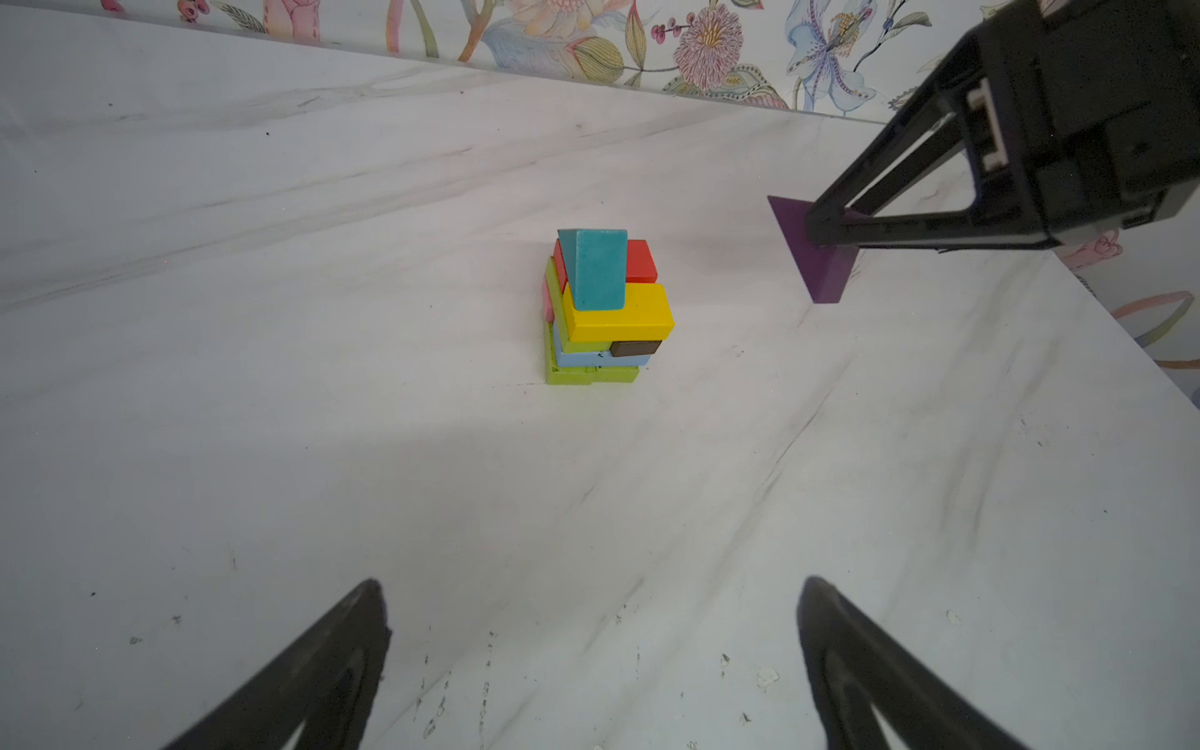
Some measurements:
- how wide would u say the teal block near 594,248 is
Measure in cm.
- About 3.3 cm, judging by the image.
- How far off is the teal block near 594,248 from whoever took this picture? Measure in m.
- 0.227 m from the camera.
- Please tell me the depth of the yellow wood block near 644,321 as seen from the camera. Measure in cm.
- Its depth is about 24.2 cm.
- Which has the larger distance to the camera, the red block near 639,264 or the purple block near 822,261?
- the red block
